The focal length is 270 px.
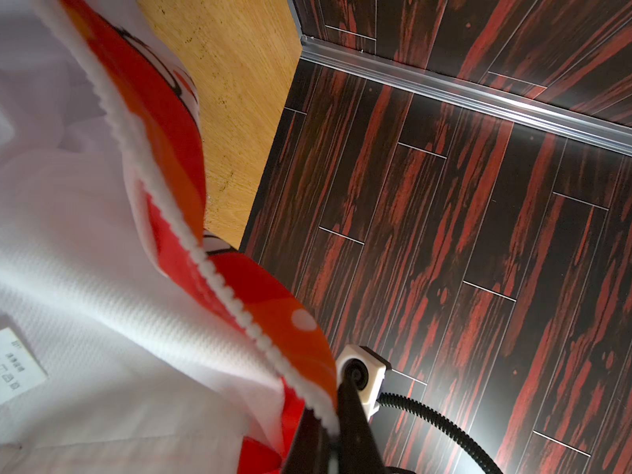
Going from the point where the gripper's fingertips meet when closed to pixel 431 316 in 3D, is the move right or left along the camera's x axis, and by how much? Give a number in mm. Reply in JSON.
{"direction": "right", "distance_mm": 248}

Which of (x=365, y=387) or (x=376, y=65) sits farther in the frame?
(x=376, y=65)

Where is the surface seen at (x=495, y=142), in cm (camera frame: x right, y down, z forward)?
(38.8, -19.1, 55.7)

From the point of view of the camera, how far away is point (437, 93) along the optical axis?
1.882ft

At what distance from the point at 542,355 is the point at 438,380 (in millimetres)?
216

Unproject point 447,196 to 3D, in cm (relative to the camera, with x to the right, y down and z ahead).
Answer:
(28.9, -8.3, 56.8)

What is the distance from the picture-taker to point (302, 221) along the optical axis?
0.63m

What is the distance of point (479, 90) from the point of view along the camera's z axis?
54.1cm

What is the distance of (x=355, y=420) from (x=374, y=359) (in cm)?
14.0

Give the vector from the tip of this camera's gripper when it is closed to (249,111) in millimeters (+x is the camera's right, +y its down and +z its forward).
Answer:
(-119, -256, 382)

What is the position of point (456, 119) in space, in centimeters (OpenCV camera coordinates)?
(31.1, -24.2, 57.2)

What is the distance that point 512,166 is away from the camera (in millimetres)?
548

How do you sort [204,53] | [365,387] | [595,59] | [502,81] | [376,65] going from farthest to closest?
[376,65] > [502,81] > [595,59] > [204,53] > [365,387]

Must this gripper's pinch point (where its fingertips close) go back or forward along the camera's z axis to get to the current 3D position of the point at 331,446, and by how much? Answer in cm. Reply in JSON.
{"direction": "back", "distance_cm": 3.1}

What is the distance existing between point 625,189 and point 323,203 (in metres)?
0.62

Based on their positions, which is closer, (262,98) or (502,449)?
(262,98)

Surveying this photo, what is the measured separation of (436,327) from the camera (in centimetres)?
56.3

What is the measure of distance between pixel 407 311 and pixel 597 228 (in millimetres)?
415

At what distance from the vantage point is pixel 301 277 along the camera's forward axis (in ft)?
2.05

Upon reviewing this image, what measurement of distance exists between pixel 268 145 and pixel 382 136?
0.25 m

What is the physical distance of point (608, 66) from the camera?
388mm

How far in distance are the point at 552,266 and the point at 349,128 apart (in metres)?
0.51

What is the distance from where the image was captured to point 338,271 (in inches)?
23.92

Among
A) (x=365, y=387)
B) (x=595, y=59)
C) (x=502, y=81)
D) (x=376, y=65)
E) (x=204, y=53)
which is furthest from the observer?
(x=376, y=65)

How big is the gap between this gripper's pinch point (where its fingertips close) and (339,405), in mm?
19

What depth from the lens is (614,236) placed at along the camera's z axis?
0.51 meters

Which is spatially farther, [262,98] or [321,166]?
[321,166]
